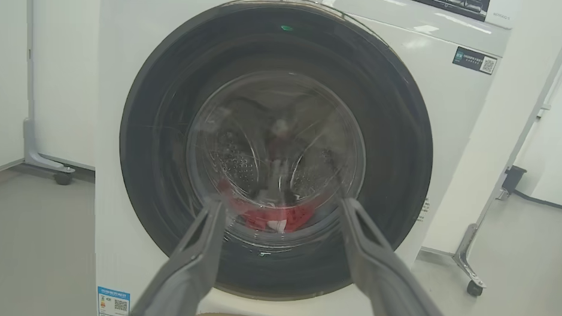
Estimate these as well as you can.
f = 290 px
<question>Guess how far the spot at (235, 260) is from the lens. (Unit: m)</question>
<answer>0.502 m</answer>
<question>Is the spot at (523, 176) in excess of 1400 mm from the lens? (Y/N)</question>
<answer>Y</answer>
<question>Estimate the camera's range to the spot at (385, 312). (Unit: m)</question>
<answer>0.068 m</answer>
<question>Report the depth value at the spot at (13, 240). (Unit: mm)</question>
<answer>785 mm</answer>
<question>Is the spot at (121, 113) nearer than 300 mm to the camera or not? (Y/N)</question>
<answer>N</answer>
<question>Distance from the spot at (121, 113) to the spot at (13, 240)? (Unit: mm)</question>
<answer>666 mm</answer>
